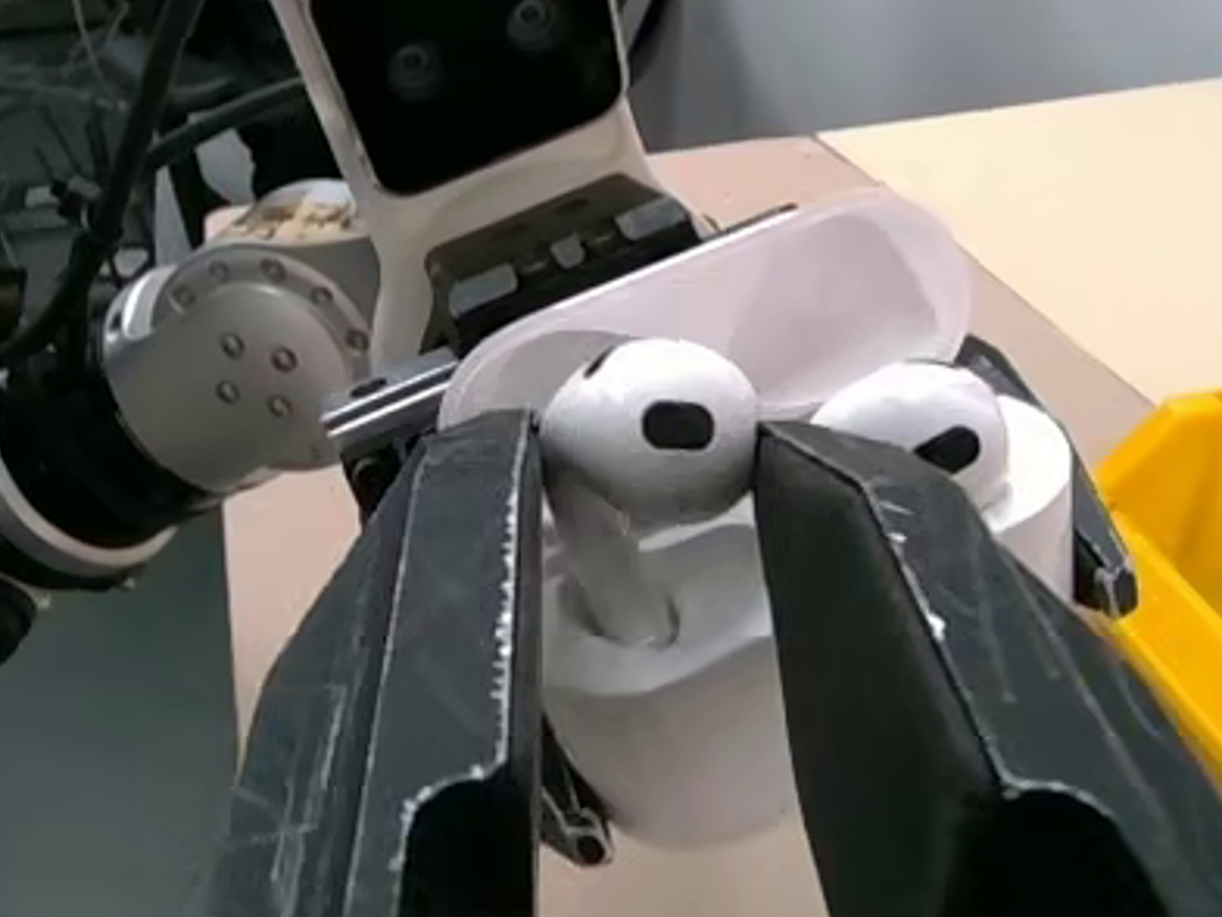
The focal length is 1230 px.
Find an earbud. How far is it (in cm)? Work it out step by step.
Position in the image: (936, 410)
Edges: (861, 381), (1008, 457)
Size in the image = sqrt((1008 - 861)^2 + (457 - 381)^2) = 165 px
Actual size ≈ 1.5 cm
Depth = focal length * actual size / size in the image = 1230 * 1.5 / 165 = 11.2 cm
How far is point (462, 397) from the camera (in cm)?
12.9
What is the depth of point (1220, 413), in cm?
37.1
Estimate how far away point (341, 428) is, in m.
0.169
